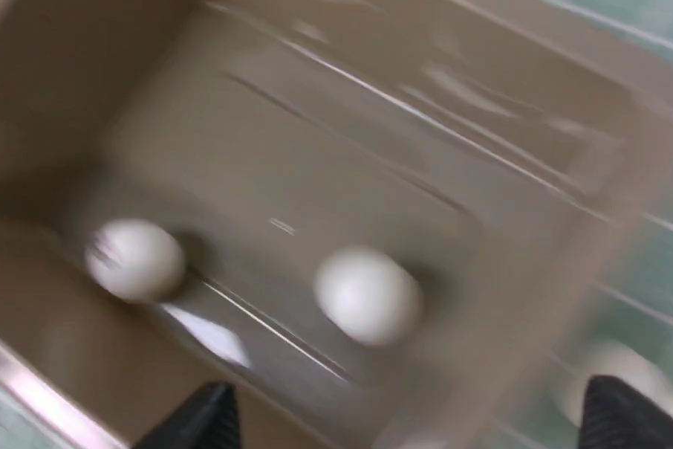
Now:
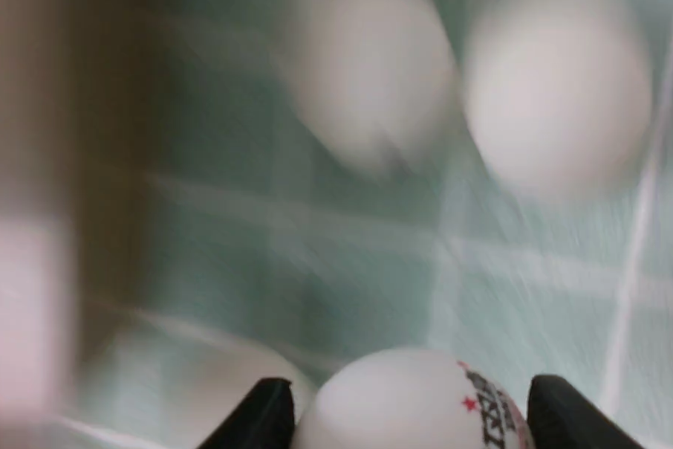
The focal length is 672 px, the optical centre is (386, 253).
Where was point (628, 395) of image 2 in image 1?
out of view
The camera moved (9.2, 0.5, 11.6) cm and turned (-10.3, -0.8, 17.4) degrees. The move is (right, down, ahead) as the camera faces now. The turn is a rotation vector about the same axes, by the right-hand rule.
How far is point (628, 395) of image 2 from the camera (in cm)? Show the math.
Same point in image 1: out of view, so can't triangulate
Depth ≈ 19.3 cm
